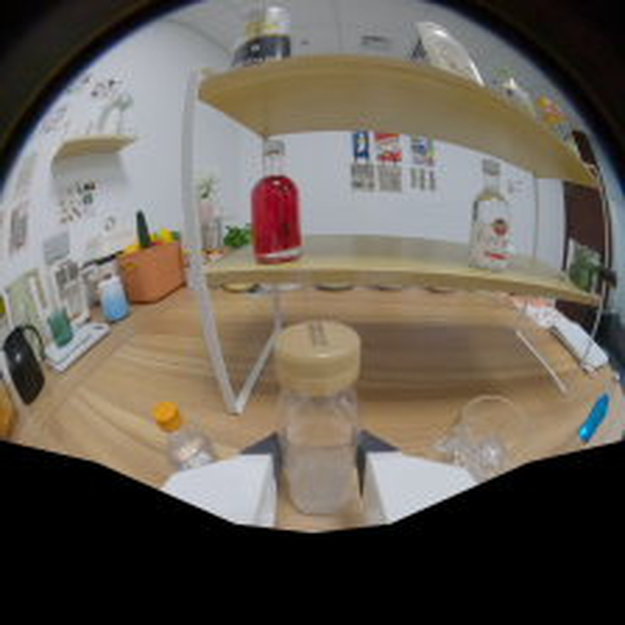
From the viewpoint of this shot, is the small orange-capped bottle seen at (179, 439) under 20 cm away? Yep.
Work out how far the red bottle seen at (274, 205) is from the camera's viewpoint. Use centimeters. 16
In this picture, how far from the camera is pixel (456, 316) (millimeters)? 443
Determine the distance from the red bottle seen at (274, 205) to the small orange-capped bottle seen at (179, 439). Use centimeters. 17
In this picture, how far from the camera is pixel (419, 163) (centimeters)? 155
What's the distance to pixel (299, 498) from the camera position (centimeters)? 12
